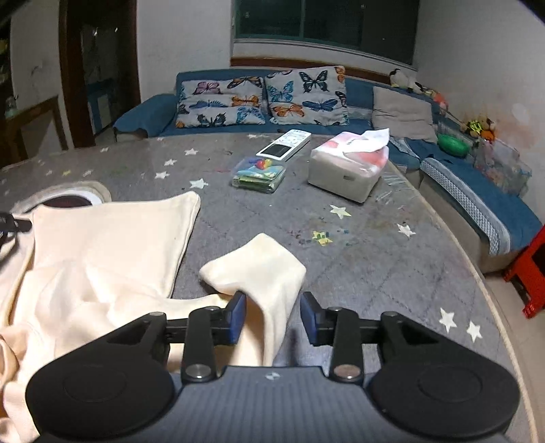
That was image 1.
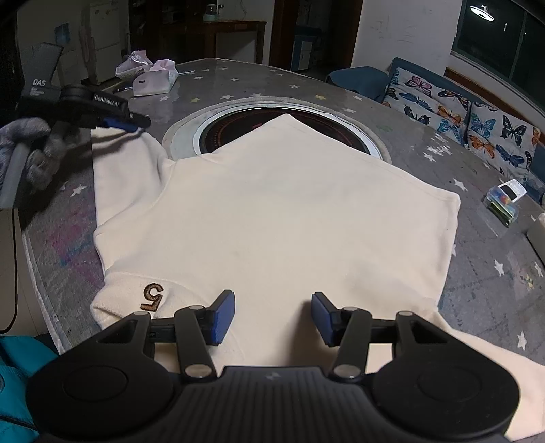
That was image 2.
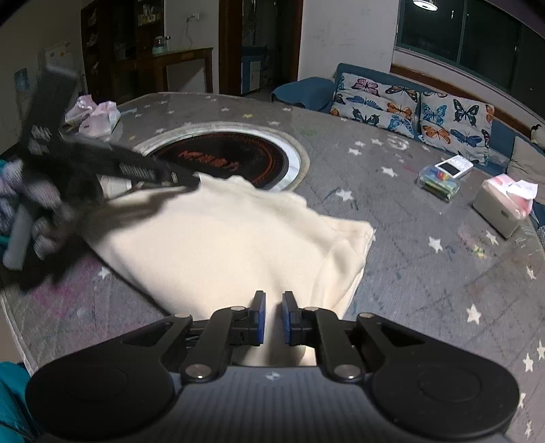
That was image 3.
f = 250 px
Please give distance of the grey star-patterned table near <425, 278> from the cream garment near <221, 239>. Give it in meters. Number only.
0.20
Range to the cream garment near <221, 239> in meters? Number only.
0.21
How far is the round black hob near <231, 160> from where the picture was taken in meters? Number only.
0.37
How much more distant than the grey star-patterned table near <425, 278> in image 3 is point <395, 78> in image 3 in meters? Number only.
1.28
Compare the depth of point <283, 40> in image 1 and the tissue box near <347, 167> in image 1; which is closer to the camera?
tissue box near <347, 167> in image 1
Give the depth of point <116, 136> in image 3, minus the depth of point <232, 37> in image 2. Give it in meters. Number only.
-1.65
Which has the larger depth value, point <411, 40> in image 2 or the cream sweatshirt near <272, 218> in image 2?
point <411, 40> in image 2
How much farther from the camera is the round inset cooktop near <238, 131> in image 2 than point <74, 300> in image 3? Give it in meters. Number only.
0.17
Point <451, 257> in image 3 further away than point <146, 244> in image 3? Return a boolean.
True
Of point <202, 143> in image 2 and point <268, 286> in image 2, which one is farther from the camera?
point <202, 143> in image 2
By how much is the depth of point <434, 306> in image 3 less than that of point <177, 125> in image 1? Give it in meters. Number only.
1.27
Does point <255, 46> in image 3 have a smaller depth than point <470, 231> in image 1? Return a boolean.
False
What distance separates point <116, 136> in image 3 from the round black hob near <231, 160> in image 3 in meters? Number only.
0.31
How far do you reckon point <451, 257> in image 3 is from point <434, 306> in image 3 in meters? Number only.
0.08
